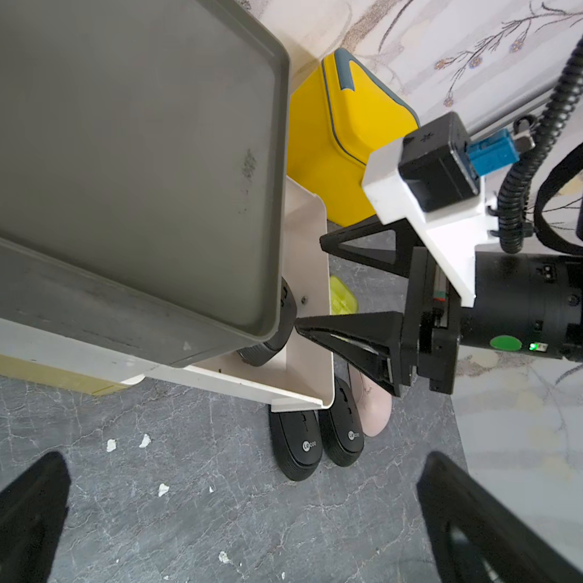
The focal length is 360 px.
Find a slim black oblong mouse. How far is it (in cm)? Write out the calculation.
Location: (294, 426)
Endpoints: (272, 445), (320, 439)
Apparent size = √((320 − 272)² + (445 − 439)²) = 48 px
Actual size ≈ 5.6 cm
Distance from the camera = focal length × actual size / apparent size = 360 × 5.6 / 48 = 42.0 cm
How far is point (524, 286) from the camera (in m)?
0.198
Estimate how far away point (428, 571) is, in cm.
49.5
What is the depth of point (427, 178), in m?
0.163
